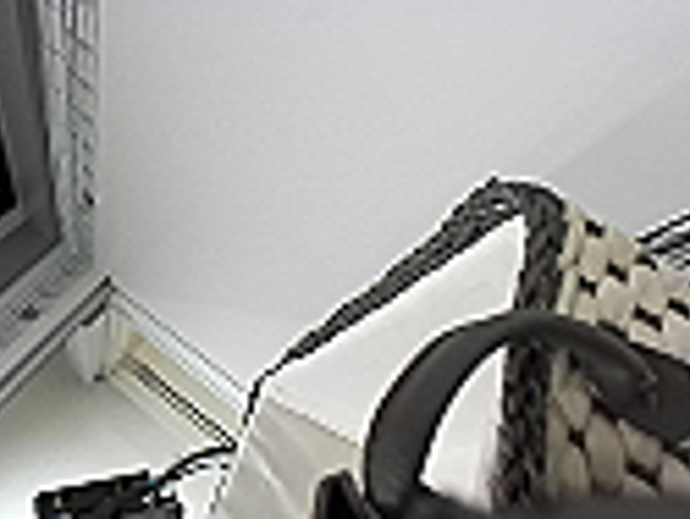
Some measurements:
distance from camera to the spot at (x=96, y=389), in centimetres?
247.6
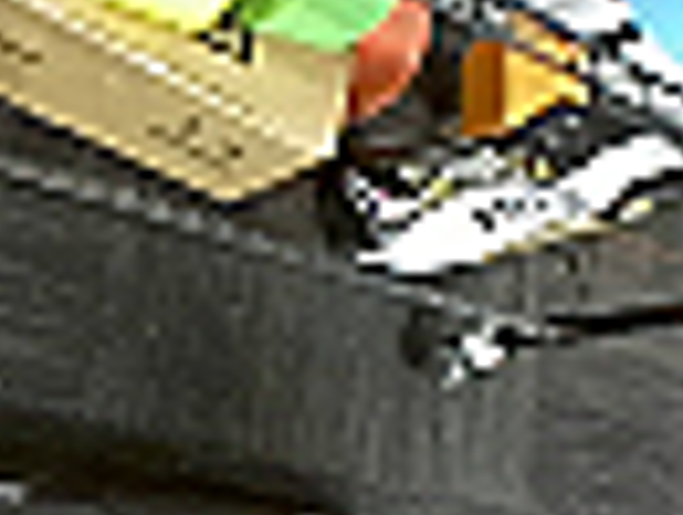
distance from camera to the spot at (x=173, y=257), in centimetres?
97.0
